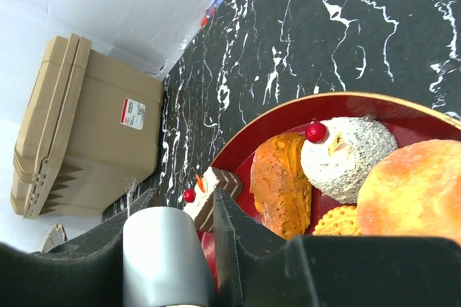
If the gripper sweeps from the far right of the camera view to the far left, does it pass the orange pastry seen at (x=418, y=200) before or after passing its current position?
Before
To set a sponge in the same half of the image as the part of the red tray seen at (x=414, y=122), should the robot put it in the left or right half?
Right
